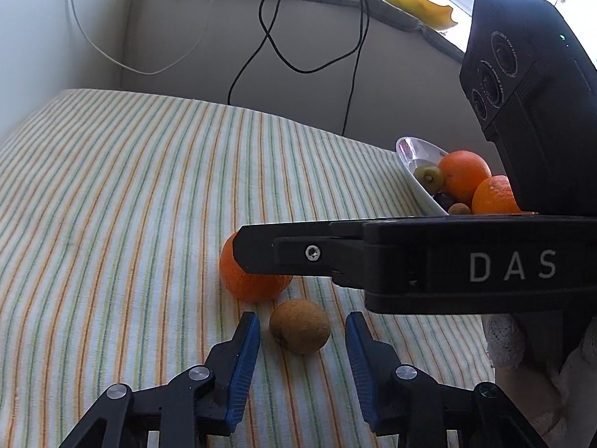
To bring the striped cloth at (79, 249) to the small brown fuzzy kiwi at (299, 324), is the motion to the right or to the left in the image?

right

Does the width of the small brown fuzzy kiwi fall short of 43 mm? Answer yes or no.

Yes

Ignoring horizontal offset, is the striped cloth at (79, 249) down or up from the small brown fuzzy kiwi in the frame?

up

